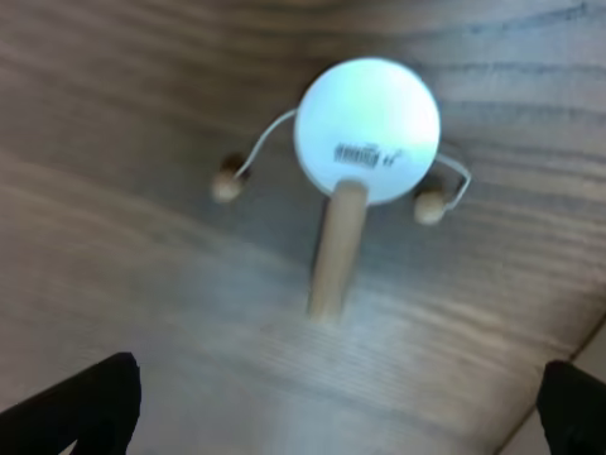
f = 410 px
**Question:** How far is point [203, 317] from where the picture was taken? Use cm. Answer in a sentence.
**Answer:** The depth of point [203, 317] is 20.9 centimetres.

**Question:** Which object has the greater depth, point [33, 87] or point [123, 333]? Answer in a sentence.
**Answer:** Comparing how far point [33, 87] and point [123, 333] are from the camera, the farther is point [123, 333].

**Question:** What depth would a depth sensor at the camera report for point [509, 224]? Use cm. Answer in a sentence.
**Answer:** Point [509, 224] has a depth from the camera of 16.1 centimetres.

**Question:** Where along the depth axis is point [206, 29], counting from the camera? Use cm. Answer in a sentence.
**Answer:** Point [206, 29] is at a depth of 15.2 centimetres.

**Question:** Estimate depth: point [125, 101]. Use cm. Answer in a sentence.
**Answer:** Relative to the camera, point [125, 101] sits at a depth of 16.9 centimetres.

